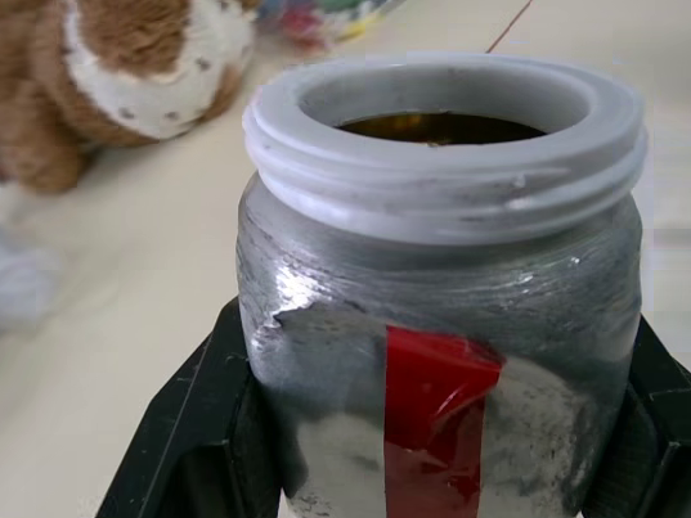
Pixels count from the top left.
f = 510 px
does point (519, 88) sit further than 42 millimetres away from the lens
yes
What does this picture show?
An open silver-grey jar with a white threaded rim and dark contents sits between black gripper fingers, with a brown and white plush toy on the pale surface behind it.
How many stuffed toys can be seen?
One
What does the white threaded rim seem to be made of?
Plastic
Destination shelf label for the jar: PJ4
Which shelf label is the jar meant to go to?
The jar is meant to go to shelf PJ4.
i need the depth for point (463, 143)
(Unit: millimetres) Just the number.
70
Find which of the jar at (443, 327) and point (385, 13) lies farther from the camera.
point (385, 13)
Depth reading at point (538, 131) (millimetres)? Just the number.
65
